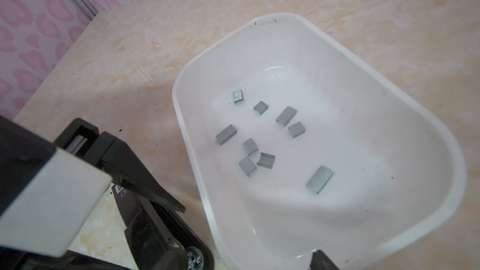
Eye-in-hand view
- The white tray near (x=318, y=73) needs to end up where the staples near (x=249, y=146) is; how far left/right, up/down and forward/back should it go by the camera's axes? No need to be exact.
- 7 centimetres left, 7 centimetres down, 1 centimetre forward
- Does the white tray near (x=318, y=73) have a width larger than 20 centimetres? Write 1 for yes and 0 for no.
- 0
